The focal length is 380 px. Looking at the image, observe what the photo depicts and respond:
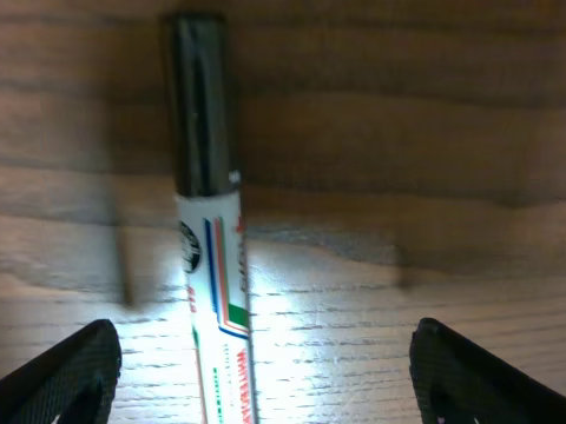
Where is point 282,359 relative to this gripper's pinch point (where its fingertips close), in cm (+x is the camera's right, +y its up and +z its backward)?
(0.5, -1.0, -2.0)

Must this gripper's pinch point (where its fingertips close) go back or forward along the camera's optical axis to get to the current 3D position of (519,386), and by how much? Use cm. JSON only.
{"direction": "back", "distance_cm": 3.2}

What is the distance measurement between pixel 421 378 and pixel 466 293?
32 mm

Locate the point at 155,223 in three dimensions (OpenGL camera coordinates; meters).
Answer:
(-0.034, -0.003, -0.099)

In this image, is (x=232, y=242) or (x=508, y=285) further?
(x=508, y=285)

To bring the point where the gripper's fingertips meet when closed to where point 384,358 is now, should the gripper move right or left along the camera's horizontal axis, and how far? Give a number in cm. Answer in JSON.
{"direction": "right", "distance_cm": 3.6}

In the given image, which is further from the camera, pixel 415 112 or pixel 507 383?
pixel 415 112

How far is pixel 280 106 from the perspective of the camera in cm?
9.3

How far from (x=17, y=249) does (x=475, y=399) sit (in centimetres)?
11.2

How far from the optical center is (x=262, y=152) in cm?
9.6

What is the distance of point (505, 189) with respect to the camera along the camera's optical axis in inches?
4.10

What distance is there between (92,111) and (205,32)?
0.110 ft

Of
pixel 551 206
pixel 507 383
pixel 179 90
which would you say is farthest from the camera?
pixel 551 206

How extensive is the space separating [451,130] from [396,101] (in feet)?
0.053

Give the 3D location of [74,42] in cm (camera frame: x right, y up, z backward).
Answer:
(-4.8, 3.9, -8.5)

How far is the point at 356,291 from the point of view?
0.360ft

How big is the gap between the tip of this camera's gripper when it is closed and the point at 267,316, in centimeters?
1.6

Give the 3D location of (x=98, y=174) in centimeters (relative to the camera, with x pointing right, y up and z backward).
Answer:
(-4.7, 0.9, -9.4)

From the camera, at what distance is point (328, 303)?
0.361 ft

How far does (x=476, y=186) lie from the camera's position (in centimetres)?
10.3

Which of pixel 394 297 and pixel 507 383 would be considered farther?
pixel 394 297

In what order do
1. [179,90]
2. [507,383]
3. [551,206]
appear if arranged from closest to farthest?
[507,383], [179,90], [551,206]

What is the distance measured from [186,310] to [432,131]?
82mm

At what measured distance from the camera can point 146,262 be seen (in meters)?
0.102

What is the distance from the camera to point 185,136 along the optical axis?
0.086 meters

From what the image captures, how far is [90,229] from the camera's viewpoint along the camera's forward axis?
0.098 metres

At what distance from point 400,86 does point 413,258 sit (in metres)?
0.046
